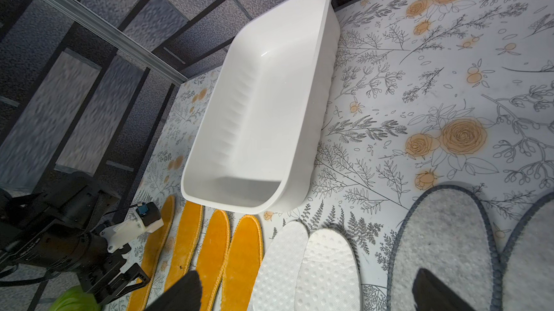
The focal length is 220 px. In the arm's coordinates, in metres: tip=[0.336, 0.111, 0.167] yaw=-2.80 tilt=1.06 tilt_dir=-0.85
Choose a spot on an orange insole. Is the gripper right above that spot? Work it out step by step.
Orange insole: at (245, 252)
Where the gripper would land: (392, 282)
Offset right in the image ≈ -0.205 m
Offset up in the image ≈ 0.033 m
Image right, in the arm's axes = (cos(yaw), sin(yaw)) = (cos(-2.80), sin(-2.80)) = (-0.942, -0.335)
Image up, in the arm's axes = (-sin(yaw), cos(yaw)) = (0.335, -0.942)
Move = offset right × image right + offset up × image up = -0.205 × (-0.942, -0.335) + 0.033 × (0.335, -0.942) = (0.204, 0.038) m
Goal = tip + move = (0.336, 0.111) + (0.204, 0.038) = (0.540, 0.149) m
Distance to move = √(0.204² + 0.038²) = 0.208 m
Lined up (within 0.02 m)? 0.208 ≥ 0.02, so no
